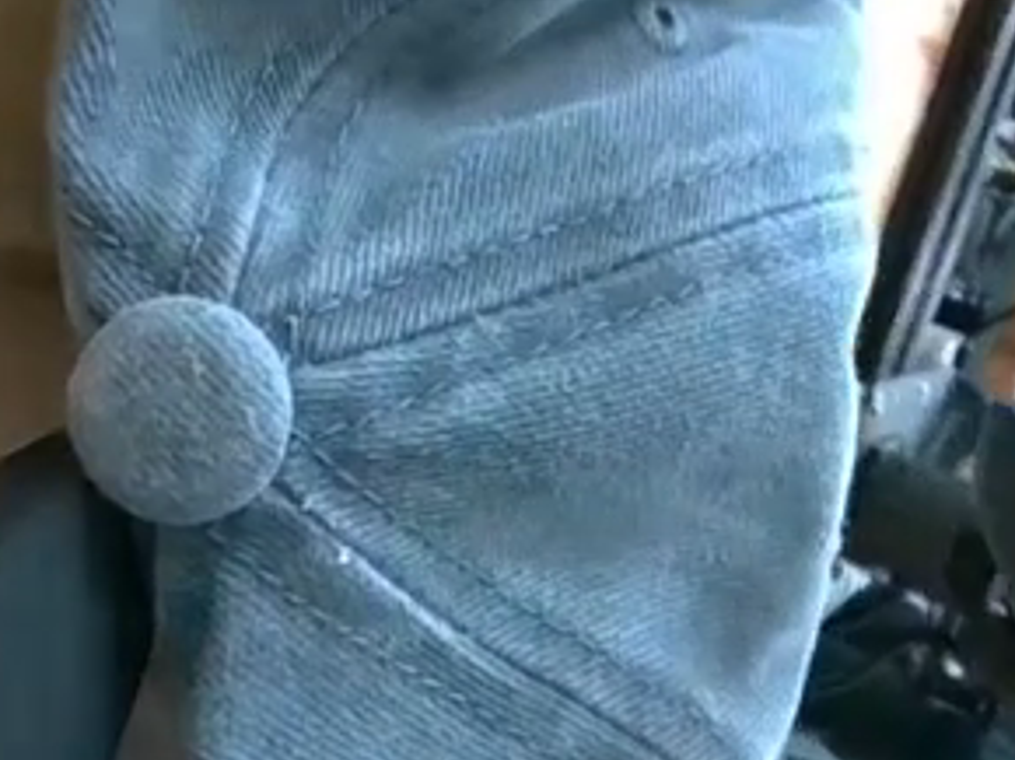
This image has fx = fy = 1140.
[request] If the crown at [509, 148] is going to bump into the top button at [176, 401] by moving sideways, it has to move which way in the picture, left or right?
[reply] left
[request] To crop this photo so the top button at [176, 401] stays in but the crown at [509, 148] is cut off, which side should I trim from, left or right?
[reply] right
